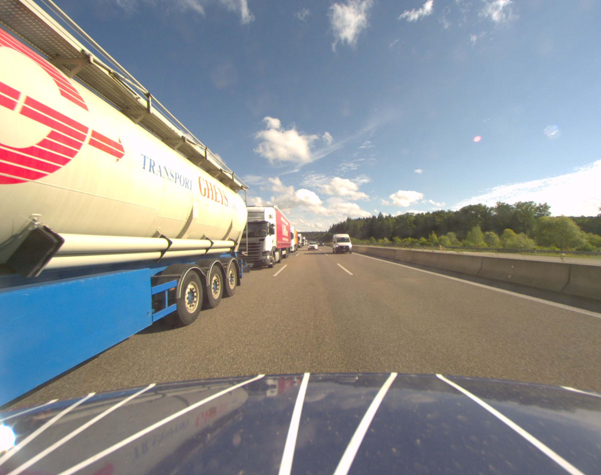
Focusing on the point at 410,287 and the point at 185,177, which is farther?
the point at 410,287

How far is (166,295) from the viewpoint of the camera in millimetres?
4127

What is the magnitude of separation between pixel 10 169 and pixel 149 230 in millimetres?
1945

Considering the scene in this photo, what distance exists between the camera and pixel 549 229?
1864 inches

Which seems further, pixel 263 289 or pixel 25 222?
pixel 263 289

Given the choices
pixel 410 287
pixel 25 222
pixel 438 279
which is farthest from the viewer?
pixel 438 279

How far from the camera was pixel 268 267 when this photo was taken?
1708 centimetres

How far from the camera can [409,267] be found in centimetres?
1552

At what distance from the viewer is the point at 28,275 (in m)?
2.32

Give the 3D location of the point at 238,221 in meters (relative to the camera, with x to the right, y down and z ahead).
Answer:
(-2.00, -0.50, 8.47)

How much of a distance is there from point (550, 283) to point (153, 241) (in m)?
10.0

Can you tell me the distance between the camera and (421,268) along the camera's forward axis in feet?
47.6

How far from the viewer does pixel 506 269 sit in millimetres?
8861

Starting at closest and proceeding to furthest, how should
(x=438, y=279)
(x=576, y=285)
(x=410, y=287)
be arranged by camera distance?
(x=576, y=285)
(x=410, y=287)
(x=438, y=279)

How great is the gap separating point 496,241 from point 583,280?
60.5 m

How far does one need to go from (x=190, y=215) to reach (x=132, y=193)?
1.62 meters

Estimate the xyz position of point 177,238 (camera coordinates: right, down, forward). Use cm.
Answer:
(-233, 3, 496)

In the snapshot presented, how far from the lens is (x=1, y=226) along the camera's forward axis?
214 cm

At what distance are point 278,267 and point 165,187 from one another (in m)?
13.0

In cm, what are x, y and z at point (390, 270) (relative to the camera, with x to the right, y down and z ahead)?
(503, 185, 1416)

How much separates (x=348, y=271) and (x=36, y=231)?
1302cm

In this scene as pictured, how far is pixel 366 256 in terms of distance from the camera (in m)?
27.0
